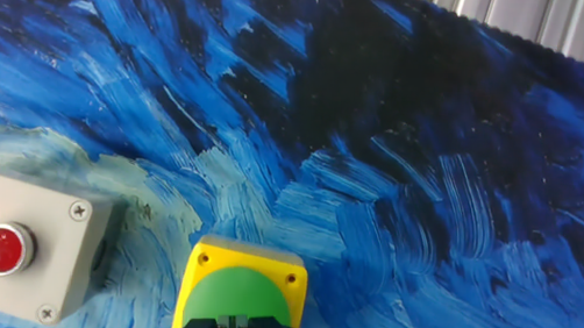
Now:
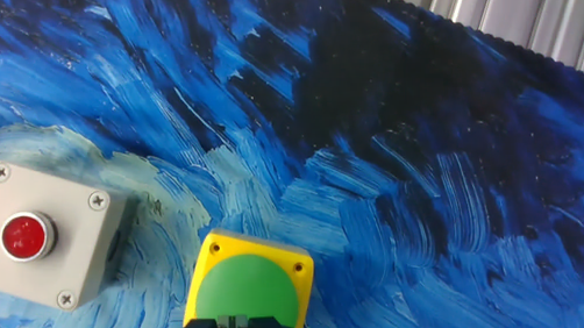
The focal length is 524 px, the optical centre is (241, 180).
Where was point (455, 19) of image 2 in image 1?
[459, 11]
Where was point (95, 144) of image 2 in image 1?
[81, 147]
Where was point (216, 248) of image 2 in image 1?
[205, 258]
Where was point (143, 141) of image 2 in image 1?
[131, 143]
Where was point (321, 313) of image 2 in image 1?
[317, 322]
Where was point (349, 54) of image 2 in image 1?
[347, 50]
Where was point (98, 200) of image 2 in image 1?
[79, 210]
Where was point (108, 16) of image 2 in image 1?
[94, 11]
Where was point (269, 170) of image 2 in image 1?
[263, 173]
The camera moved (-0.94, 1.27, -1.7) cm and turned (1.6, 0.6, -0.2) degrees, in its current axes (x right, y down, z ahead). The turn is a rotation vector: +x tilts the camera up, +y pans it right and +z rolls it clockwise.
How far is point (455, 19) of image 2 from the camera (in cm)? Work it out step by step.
Same point in image 1: (459, 11)
Lens distortion: small
Corrected for the turn = (459, 11) rotated by (-1.6, -0.6, 0.2) degrees = (451, 28)
Disparity in y = 28 - 19 = 9 px, too small to triangulate
Depth by eye: about 39.6 cm
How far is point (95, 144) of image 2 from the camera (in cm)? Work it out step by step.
Same point in image 1: (81, 147)
Lens distortion: small
Corrected for the turn = (81, 147) rotated by (-1.6, -0.6, 0.2) degrees = (75, 161)
Disparity in x = 75 - 95 = -20 px
Pixels from centre = 75 - 241 = -166 px
Depth = (focal length * move right - pixels from centre * move ahead) / disparity = (524 * (-0.94) - (-166) * (-1.7)) / (-20) = (-492.56 - 282.2) / (-20) = -774.76 / (-20) = 38.7 cm
